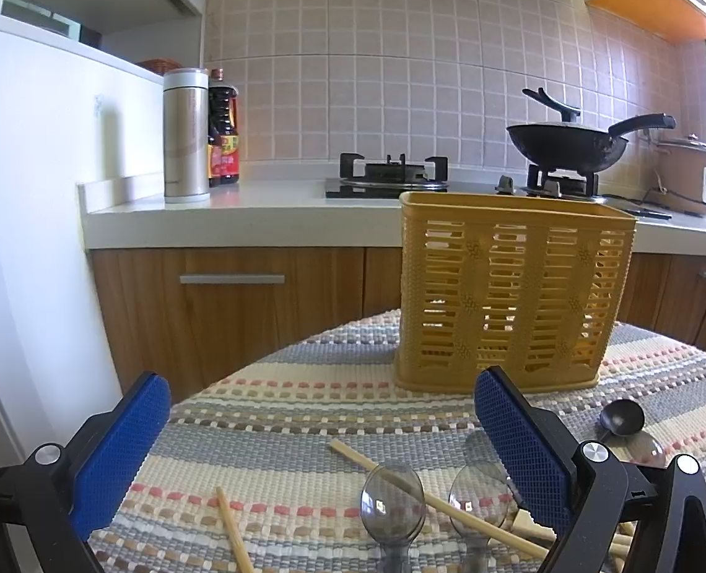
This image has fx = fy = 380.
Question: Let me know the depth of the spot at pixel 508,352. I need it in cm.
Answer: about 27 cm

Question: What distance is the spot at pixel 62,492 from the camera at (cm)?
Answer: about 5 cm

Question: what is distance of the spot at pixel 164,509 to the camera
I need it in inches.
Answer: about 7 in

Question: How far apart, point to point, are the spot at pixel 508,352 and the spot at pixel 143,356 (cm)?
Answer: about 51 cm

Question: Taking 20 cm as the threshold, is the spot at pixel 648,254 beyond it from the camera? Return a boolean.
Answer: true

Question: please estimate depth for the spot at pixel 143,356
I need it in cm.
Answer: about 52 cm

